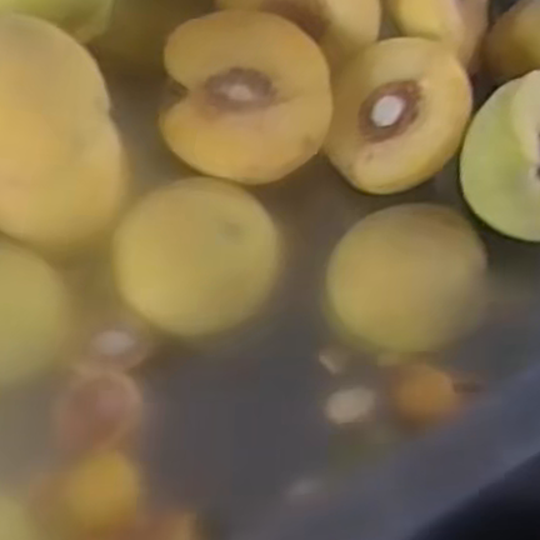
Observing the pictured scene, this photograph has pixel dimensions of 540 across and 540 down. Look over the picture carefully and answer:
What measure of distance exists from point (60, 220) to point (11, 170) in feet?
0.090

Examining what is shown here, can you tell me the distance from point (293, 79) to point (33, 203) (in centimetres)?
11.8

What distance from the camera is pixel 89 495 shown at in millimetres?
316

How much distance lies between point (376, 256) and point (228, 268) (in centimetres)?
5.8

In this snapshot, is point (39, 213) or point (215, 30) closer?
point (39, 213)

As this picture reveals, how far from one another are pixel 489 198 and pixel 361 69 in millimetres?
80

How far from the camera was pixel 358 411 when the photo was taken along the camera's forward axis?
34.3 centimetres

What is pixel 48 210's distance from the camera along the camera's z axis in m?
0.332

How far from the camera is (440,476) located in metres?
0.279

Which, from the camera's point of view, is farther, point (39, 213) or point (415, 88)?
point (415, 88)

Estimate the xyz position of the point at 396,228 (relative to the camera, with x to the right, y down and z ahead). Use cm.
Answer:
(5.0, -1.6, 35.1)

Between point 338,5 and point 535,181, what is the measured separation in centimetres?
11.2

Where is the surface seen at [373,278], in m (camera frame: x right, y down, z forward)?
(0.040, 0.003, 0.347)

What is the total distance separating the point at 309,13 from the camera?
378 millimetres

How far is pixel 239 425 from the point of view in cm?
35.5

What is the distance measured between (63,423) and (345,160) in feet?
0.513

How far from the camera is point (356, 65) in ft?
1.251

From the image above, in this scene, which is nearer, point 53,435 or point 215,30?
point 53,435

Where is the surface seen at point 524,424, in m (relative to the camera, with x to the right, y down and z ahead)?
(0.082, 0.050, 0.290)

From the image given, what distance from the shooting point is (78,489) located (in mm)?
318

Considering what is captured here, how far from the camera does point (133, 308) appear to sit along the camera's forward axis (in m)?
0.347
